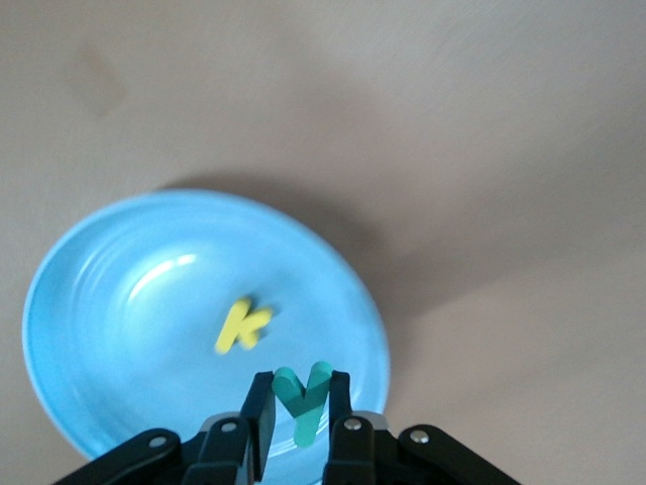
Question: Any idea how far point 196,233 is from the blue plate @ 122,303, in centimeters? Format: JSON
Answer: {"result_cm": 6.4}

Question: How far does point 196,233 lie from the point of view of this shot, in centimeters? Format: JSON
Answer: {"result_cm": 20.2}

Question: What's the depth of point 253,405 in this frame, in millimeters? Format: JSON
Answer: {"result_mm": 134}

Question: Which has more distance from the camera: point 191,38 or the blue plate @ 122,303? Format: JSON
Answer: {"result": "blue plate @ 122,303"}

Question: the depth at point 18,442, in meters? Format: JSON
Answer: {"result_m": 0.264}

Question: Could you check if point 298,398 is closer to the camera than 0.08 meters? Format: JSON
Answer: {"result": false}

